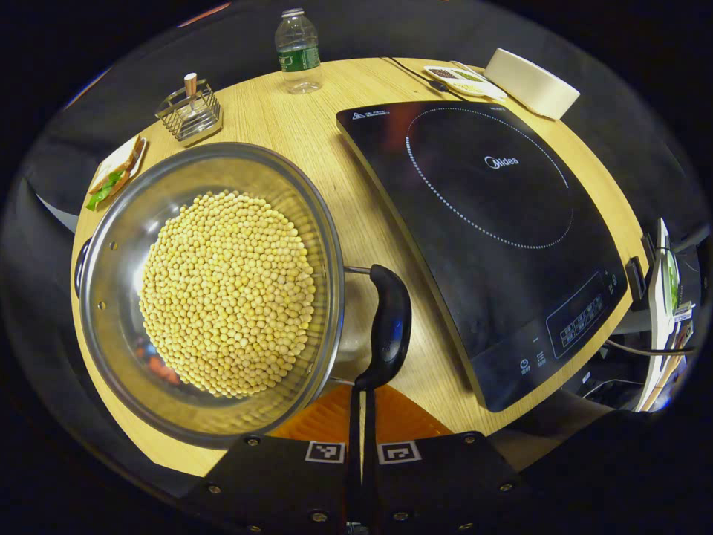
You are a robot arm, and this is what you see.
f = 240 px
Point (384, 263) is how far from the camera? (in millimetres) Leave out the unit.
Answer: 185
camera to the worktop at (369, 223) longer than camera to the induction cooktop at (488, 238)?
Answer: Yes
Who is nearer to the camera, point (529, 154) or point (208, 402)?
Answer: point (208, 402)
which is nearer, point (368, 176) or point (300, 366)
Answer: point (300, 366)
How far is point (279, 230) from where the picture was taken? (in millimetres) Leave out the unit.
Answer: 180
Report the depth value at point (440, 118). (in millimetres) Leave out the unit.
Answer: 173
